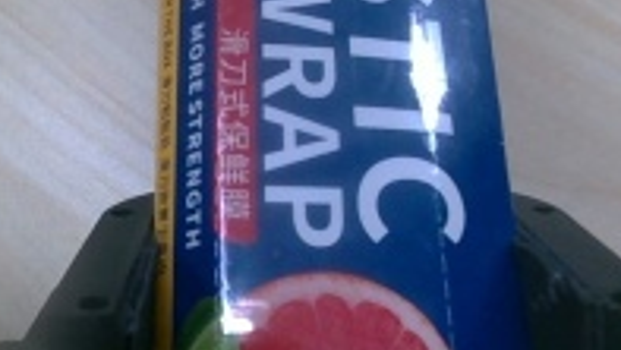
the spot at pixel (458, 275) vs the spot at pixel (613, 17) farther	The spot at pixel (613, 17).
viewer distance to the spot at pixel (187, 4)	8.5 cm.
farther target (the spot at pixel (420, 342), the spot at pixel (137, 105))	The spot at pixel (137, 105).
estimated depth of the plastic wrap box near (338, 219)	7.4 cm.
